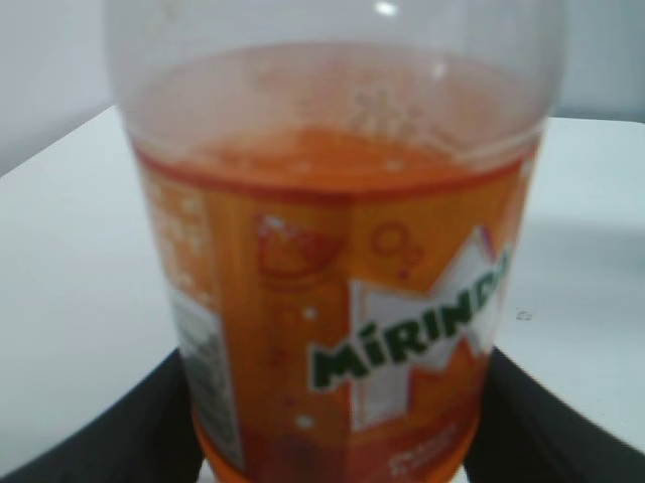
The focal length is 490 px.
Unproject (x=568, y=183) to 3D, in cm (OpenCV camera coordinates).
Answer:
(19.7, -3.3, 40.0)

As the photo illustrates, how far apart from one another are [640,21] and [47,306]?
0.532 meters

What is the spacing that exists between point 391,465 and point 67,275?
270 millimetres

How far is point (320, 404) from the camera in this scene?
0.244 ft

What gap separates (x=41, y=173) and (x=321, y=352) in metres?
0.395

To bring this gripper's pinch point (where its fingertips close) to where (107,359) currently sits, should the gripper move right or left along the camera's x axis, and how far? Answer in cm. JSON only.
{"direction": "left", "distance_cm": 10.7}

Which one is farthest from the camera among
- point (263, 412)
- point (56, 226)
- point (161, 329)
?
point (56, 226)

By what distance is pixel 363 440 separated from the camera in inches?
3.01

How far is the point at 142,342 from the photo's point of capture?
0.253m

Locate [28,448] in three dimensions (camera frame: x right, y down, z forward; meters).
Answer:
(-0.120, 0.091, 0.204)

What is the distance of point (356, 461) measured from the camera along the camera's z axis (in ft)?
0.254

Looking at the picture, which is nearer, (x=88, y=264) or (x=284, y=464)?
(x=284, y=464)

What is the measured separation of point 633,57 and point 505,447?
1.680 ft

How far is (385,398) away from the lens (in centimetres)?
7.6

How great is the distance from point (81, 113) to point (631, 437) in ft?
1.784

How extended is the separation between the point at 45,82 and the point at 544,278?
479 millimetres

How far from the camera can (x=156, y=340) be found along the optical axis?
0.832ft

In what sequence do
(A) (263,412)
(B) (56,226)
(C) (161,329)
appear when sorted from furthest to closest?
(B) (56,226)
(C) (161,329)
(A) (263,412)

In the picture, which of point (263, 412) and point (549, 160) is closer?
point (263, 412)

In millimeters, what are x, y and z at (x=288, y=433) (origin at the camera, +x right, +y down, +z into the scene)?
(-5, 32, 77)

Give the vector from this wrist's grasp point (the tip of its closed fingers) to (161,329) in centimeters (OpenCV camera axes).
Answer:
(-8.7, 1.9, 14.0)

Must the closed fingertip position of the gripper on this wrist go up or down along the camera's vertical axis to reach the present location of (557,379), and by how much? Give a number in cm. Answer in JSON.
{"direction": "down", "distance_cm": 3.9}

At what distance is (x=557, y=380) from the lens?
0.238 metres

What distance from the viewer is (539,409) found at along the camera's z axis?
84 mm

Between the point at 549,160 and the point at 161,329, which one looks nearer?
the point at 161,329

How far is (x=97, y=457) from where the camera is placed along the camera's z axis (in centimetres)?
7.3

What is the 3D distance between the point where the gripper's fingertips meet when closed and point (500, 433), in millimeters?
42
